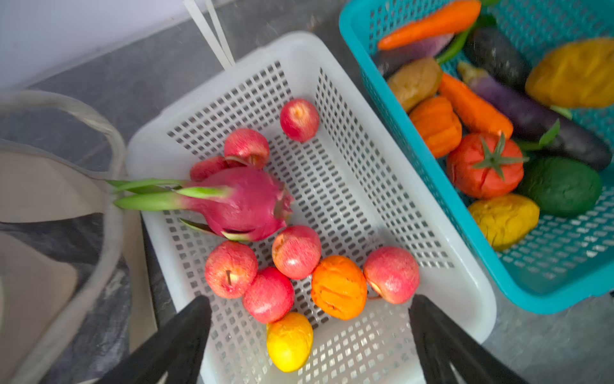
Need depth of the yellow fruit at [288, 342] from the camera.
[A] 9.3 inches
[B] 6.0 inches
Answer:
[A] 9.3 inches
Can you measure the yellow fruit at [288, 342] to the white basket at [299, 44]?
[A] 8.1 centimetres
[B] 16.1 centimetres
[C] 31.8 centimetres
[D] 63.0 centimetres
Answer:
[C] 31.8 centimetres
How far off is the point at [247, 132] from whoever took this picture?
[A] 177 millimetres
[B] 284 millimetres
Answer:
[B] 284 millimetres
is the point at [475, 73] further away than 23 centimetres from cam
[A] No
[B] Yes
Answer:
[B] Yes
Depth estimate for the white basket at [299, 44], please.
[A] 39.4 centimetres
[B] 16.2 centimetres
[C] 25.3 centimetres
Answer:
[C] 25.3 centimetres
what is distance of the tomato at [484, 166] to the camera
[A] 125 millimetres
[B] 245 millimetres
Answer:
[B] 245 millimetres
